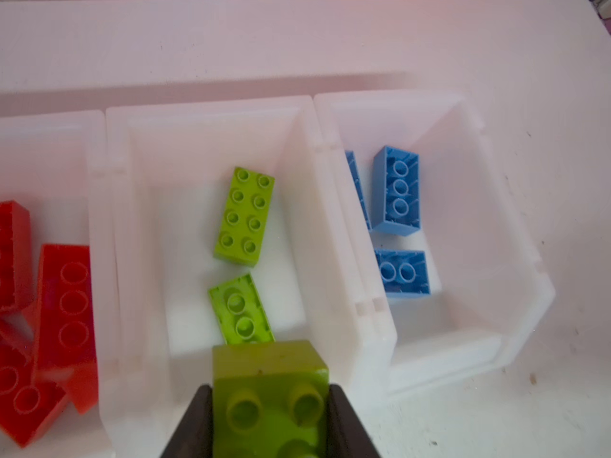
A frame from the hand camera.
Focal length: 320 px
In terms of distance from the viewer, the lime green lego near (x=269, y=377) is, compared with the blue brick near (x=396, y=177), closer.
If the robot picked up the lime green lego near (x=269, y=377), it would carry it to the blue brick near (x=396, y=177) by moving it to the right in the frame.
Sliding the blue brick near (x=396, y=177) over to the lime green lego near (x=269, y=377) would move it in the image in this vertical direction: down.
